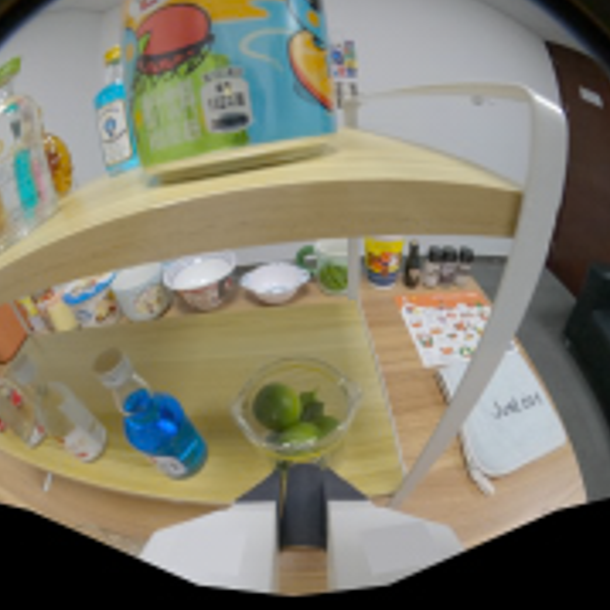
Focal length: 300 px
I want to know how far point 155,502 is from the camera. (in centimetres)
It's 26.9 centimetres away.
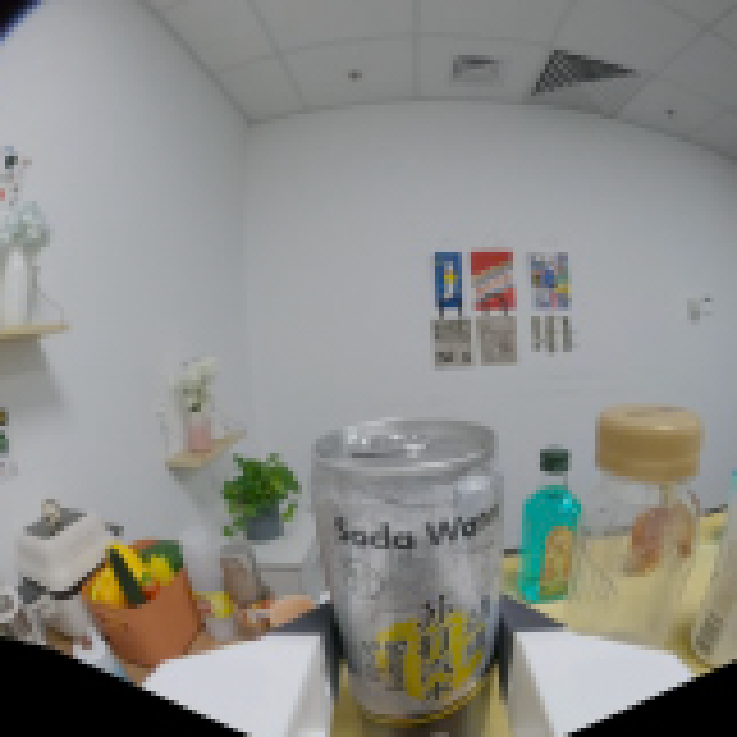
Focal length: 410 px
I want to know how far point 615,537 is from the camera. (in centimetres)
It's 10.2 centimetres away.
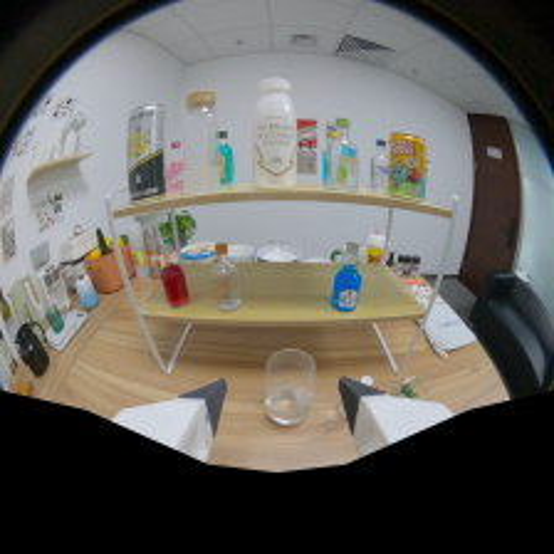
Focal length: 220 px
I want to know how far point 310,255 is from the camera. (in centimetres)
It's 224.2 centimetres away.
